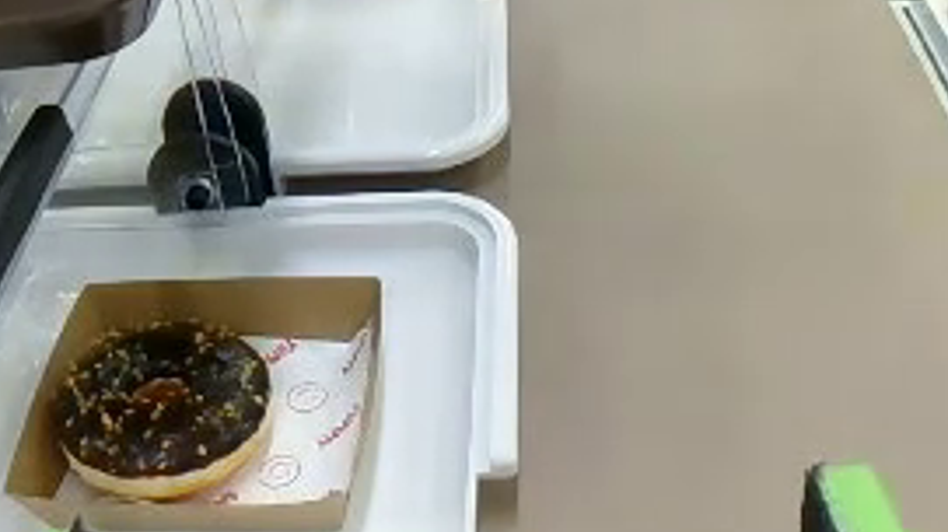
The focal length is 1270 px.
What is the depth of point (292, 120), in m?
0.730
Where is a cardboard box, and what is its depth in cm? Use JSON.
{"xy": [299, 309], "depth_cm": 57.1}
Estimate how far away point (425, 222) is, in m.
0.611
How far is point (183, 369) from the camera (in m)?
0.536
